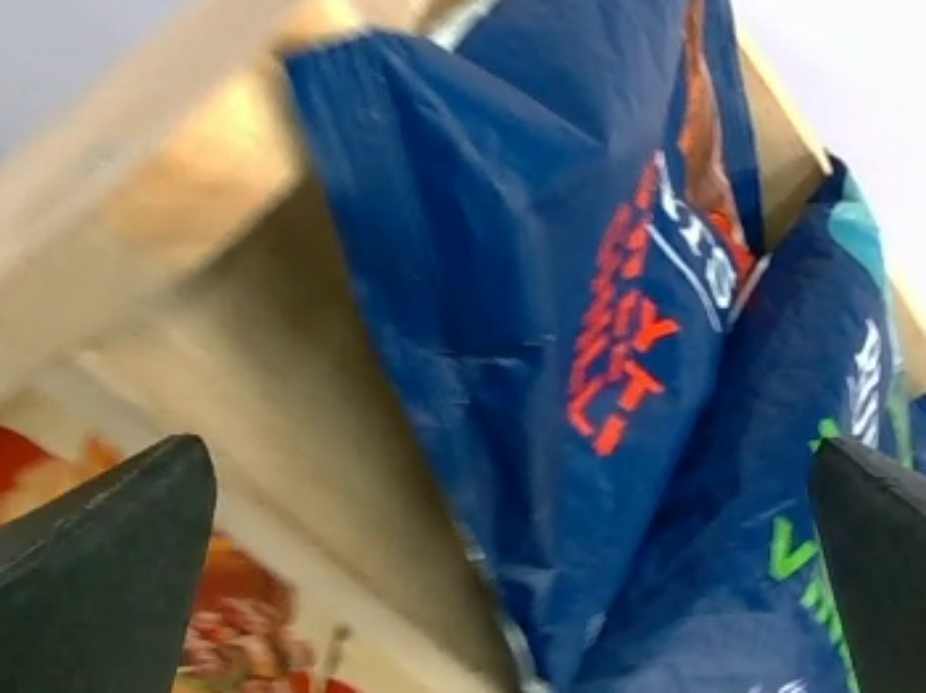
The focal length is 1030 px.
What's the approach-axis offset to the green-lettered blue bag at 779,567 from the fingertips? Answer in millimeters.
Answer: 28
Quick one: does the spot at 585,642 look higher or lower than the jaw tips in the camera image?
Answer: lower
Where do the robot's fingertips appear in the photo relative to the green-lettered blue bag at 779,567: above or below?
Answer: above
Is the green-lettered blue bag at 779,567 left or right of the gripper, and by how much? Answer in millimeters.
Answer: 57 right
